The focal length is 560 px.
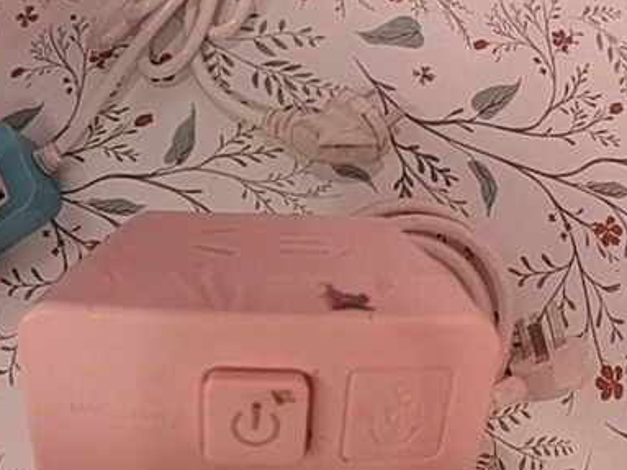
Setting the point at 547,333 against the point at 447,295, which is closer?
the point at 447,295

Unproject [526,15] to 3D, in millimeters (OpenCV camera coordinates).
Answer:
(120, -118, 279)

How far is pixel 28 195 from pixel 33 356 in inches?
7.64

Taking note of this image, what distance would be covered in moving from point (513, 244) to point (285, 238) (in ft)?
0.634

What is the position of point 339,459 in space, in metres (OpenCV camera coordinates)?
(0.004, 0.028, 0.066)

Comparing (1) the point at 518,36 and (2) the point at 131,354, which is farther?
(1) the point at 518,36

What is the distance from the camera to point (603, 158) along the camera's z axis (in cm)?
26.8

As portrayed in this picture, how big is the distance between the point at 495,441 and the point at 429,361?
214mm

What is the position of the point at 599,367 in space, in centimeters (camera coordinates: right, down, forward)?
(14.5, 6.7, 25.3)

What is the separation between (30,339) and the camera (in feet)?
0.195

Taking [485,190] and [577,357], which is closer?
[577,357]

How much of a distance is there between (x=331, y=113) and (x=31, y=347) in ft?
0.645

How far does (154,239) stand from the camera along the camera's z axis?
91 mm

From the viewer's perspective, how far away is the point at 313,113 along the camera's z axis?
26.5 cm

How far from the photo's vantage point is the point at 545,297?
257 millimetres

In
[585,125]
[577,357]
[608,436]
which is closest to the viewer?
[577,357]

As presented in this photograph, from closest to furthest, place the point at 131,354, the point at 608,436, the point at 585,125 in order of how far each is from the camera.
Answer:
the point at 131,354, the point at 608,436, the point at 585,125

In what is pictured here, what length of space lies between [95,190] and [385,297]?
22.2 centimetres

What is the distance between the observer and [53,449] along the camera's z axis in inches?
2.46

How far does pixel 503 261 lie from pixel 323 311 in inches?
8.45

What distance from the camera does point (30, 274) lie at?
0.250 metres

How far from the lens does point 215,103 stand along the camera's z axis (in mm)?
266

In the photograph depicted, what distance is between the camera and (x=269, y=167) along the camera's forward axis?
0.261m
